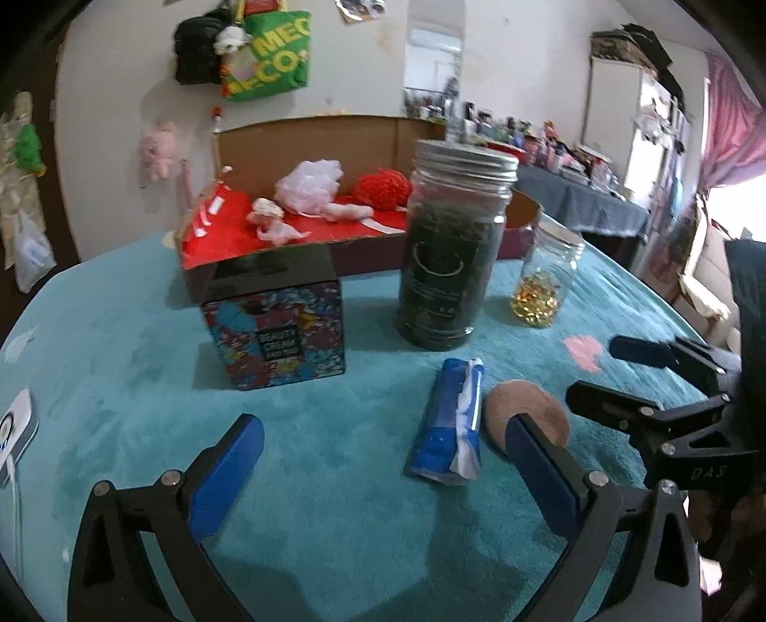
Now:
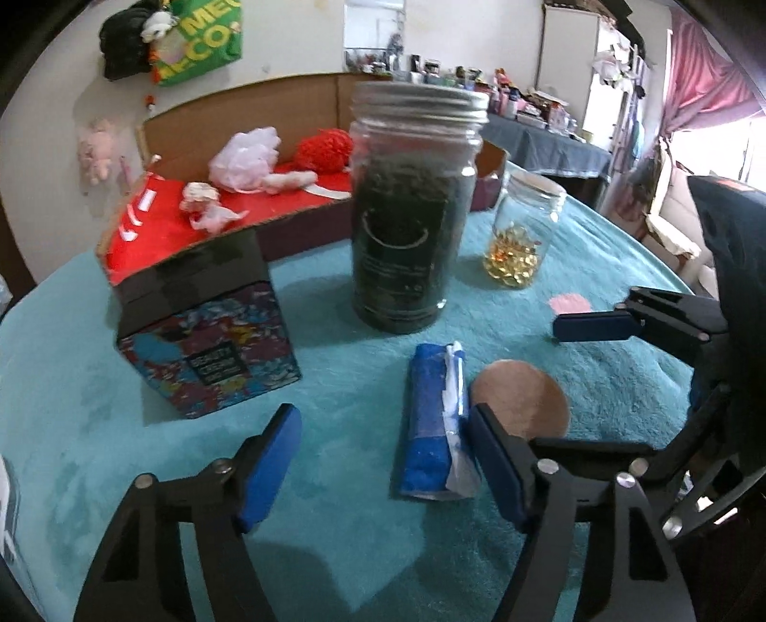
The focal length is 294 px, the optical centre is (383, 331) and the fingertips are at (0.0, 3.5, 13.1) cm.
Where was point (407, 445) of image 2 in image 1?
[424, 433]
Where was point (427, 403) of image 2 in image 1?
[445, 401]
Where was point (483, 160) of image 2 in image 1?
[516, 211]
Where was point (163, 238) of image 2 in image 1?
[229, 241]
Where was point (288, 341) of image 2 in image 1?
[342, 336]
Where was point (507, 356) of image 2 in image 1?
[520, 378]
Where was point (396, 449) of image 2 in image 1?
[415, 437]
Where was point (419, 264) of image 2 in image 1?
[454, 290]
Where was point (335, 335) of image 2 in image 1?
[376, 343]
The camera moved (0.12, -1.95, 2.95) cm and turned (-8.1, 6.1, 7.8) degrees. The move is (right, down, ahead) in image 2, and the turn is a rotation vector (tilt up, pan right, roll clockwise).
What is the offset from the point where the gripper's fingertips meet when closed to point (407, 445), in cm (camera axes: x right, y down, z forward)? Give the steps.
Match in image 1: (424, 433)
Lens distortion: small
Corrected for the turn = (424, 433) rotated by (8.1, -6.1, -7.8) degrees = (402, 384)
Parallax in y = 384 - 445 = -61 px
Pixels from centre = 384 - 331 = 53 px
Depth = (focal length * move down - pixels from centre * move ahead) / parallax = (294 * (-1.95) - 53 * 2.95) / (-61) = (-573.3 - 156.35) / (-61) = -729.65 / (-61) = 12.0 cm
Right of the camera ~ 1.0 cm
Down from the camera ~ 4.9 cm
Offset = (right, down, depth) - fingertips = (1.0, 4.9, 12.0) - (0.0, 3.5, 13.1) = (1.0, 1.4, -1.1) cm
Between the fingers? maybe
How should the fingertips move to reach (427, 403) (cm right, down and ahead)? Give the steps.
Match in image 1: (445, 401)
Lens distortion: small
Corrected for the turn = (445, 401) rotated by (8.1, -6.1, -7.8) degrees = (418, 351)
Parallax in y = 351 - 403 = -52 px
Pixels from centre = 351 - 331 = 20 px
Depth = (focal length * move down - pixels from centre * move ahead) / parallax = (294 * (-1.95) - 20 * 2.95) / (-52) = (-573.3 - 59) / (-52) = -632.3 / (-52) = 12.2 cm
Right of the camera = (x - centre x) * depth / focal length = (427 - 383) * 12.2 / 294 = 1.8 cm
Down from the camera = (y - centre y) * depth / focal length = (403 - 331) * 12.2 / 294 = 3.0 cm
Offset = (right, down, depth) - fingertips = (1.8, 3.0, 12.2) - (0.0, 3.5, 13.1) = (1.8, -0.5, -0.9) cm
Between the fingers? yes
